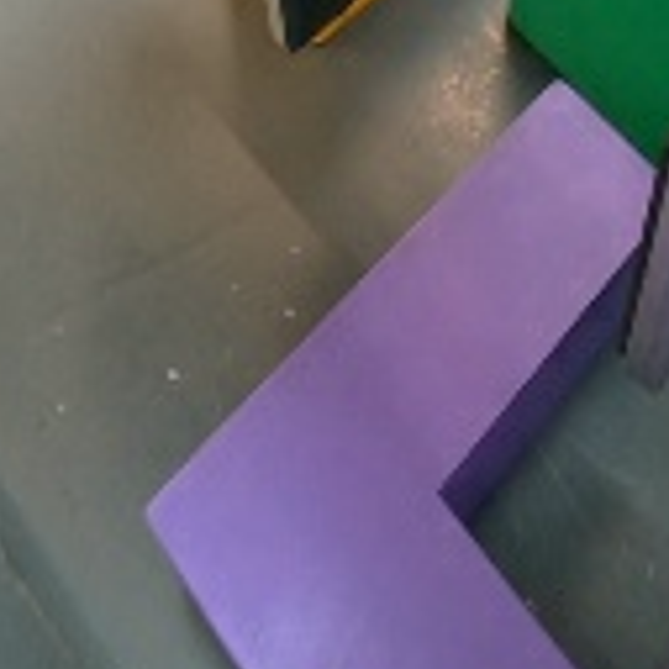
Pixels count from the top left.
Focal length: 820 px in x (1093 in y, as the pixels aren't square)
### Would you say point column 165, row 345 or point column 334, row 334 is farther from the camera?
point column 165, row 345

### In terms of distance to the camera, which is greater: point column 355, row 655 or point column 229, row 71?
point column 229, row 71

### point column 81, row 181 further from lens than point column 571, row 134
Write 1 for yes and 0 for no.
1

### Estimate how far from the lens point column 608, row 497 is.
15.8 centimeters

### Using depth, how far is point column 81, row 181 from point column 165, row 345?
4.0 centimeters

